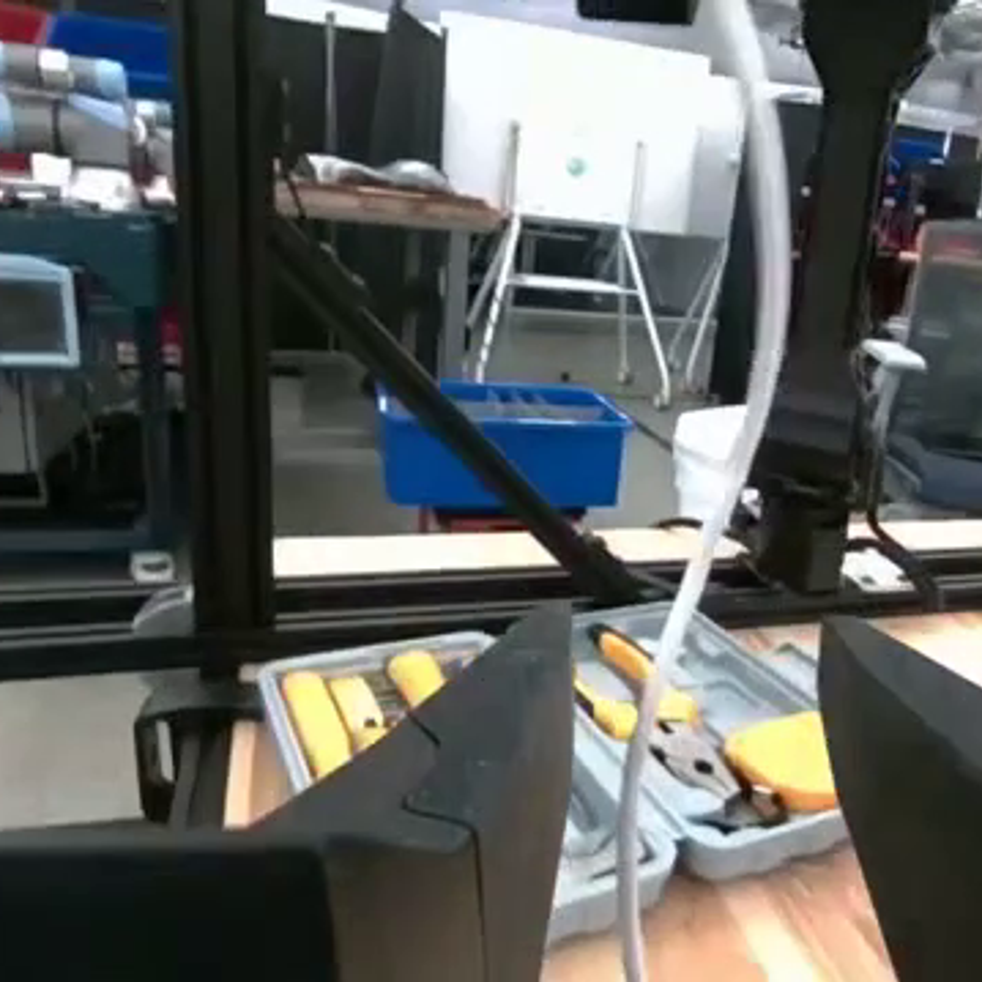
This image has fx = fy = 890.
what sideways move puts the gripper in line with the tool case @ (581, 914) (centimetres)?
left by 2.4 centimetres
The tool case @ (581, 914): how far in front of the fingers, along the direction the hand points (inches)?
about 5.5 inches
